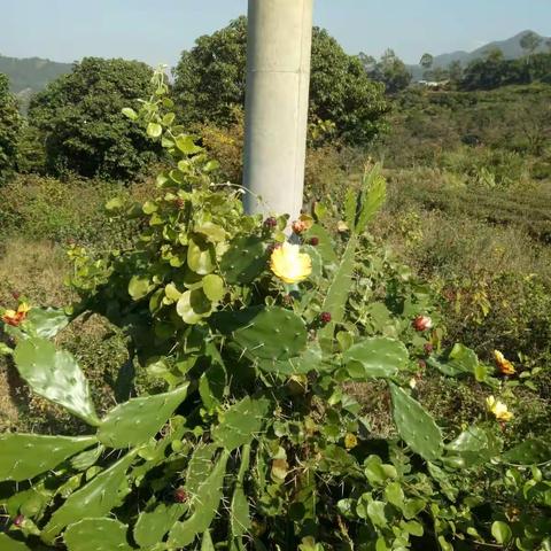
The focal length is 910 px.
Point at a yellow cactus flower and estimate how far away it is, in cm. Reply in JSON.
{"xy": [290, 263], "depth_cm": 161.4}
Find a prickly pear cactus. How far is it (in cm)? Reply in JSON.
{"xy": [264, 332], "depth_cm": 169.7}
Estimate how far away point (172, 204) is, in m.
1.70
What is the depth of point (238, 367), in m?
1.82
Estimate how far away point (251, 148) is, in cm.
249.7
